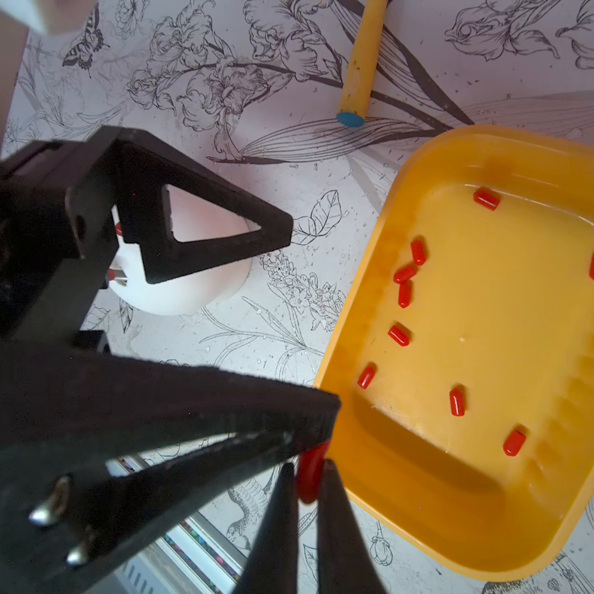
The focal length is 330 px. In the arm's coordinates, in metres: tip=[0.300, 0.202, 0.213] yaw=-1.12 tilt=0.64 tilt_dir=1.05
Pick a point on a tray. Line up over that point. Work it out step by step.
Tray: pixel (550, 343)
Spot straight below the gripper: (307, 481)
Gap right in the image ≈ 0.105 m
Gap up in the image ≈ 0.024 m
Image right, in the arm's axes = (cos(yaw), sin(yaw)) = (cos(-1.12), sin(-1.12)) = (0.436, -0.900)
Image up, in the arm's axes = (-sin(yaw), cos(yaw)) = (0.900, 0.436)
Move = gap right × image right + gap up × image up = 0.105 × (0.436, -0.900) + 0.024 × (0.900, 0.436) = (0.067, -0.084) m
Goal = tip + move = (0.300, 0.202) + (0.067, -0.084) = (0.367, 0.118) m
Distance to move = √(0.067² + (-0.084)²) = 0.107 m
Lined up already (within 0.02 m)? 0.107 ≥ 0.02, so no
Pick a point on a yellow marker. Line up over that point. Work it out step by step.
Yellow marker: pixel (359, 79)
Spot straight below the gripper: (307, 481)
Gap right in the image ≈ -0.028 m (as if seen from straight overhead; perspective puts the point's pixel right of the landing spot)
Gap up in the image ≈ 0.224 m
Image right, in the arm's axes = (cos(yaw), sin(yaw)) = (cos(-1.12), sin(-1.12)) = (0.436, -0.900)
Image up, in the arm's axes = (-sin(yaw), cos(yaw)) = (0.900, 0.436)
Move = gap right × image right + gap up × image up = -0.028 × (0.436, -0.900) + 0.224 × (0.900, 0.436) = (0.189, 0.123) m
Goal = tip + move = (0.300, 0.202) + (0.189, 0.123) = (0.489, 0.325) m
Distance to move = √(0.189² + 0.123²) = 0.225 m
Lined up already (within 0.02 m)? 0.225 ≥ 0.02, so no
